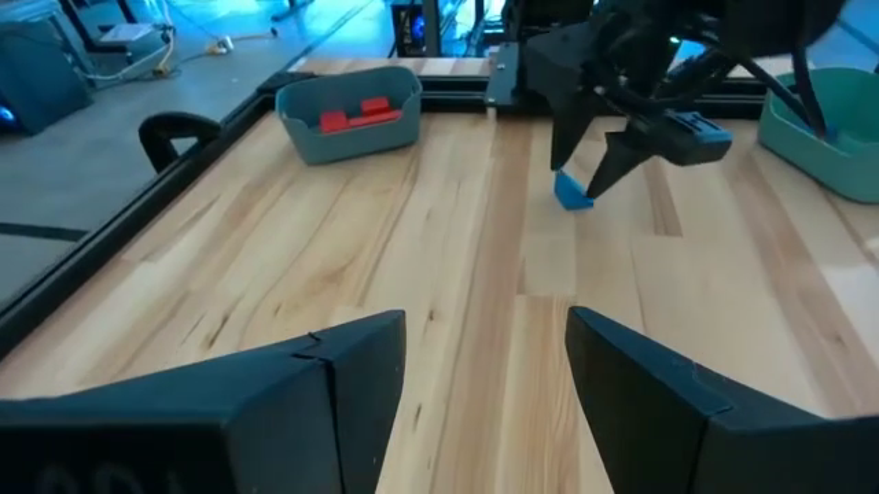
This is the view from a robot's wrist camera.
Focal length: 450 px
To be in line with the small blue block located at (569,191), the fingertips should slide 10 centimetres to the right.
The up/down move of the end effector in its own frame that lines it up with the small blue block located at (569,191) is 3 centimetres down.
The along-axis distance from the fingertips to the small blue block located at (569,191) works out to 30 centimetres.
